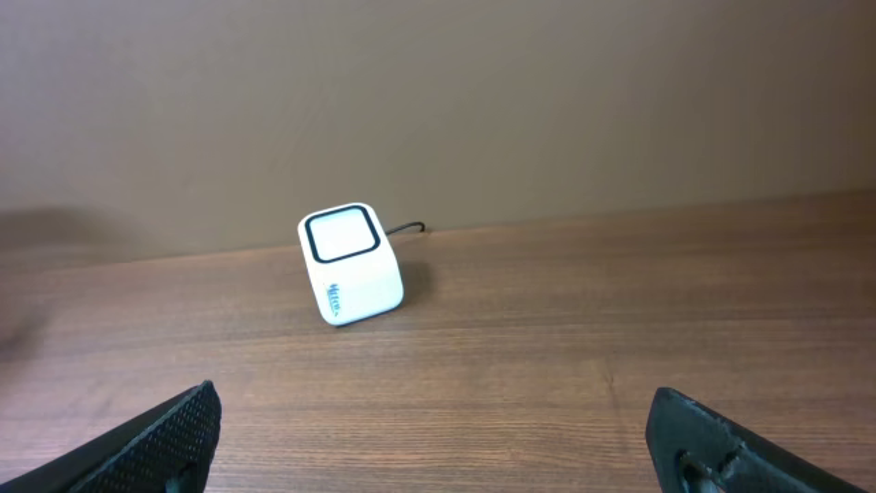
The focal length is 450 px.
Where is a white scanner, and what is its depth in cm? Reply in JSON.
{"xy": [351, 260], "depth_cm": 45.6}
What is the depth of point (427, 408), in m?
0.34
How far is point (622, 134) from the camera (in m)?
0.55
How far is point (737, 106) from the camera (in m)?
0.52
